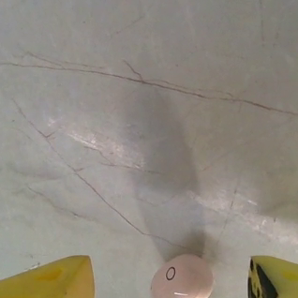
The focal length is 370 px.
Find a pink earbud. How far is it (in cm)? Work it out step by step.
Pixel: (181, 285)
Opposite edges: (152, 284), (208, 297)
Apparent size = √((208 − 152)² + (297 − 284)²) = 57 px
Real size ≈ 1.9 cm
Distance = focal length × real size / apparent size = 370 × 1.9 / 57 = 12.3 cm
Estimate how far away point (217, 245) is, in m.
0.116
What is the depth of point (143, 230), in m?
0.122
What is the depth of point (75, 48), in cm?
10.7
